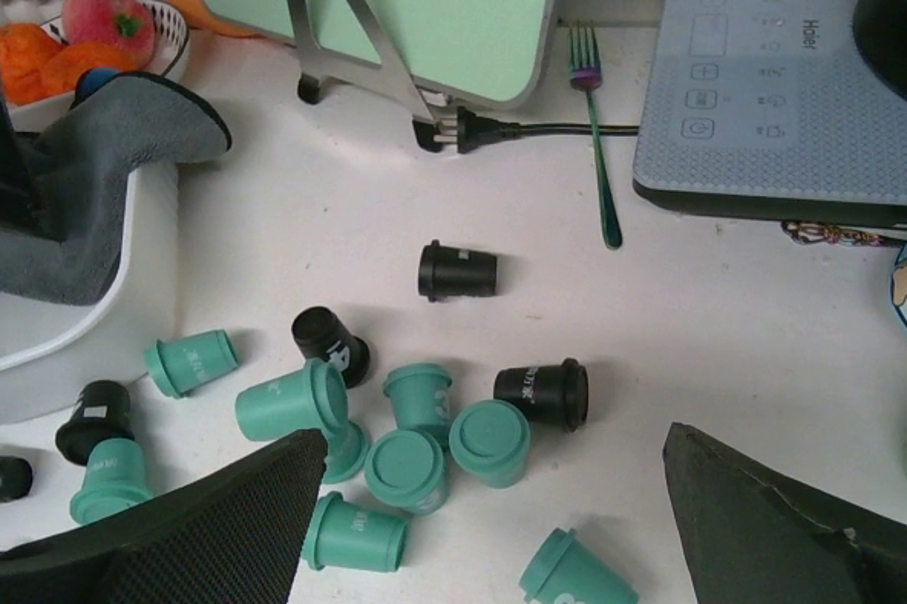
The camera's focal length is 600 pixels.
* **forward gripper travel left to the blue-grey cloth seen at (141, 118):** 0.287 m.
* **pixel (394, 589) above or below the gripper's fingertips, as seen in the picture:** Below.
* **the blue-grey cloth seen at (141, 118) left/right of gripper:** Left.
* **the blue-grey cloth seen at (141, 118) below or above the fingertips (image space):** Above.
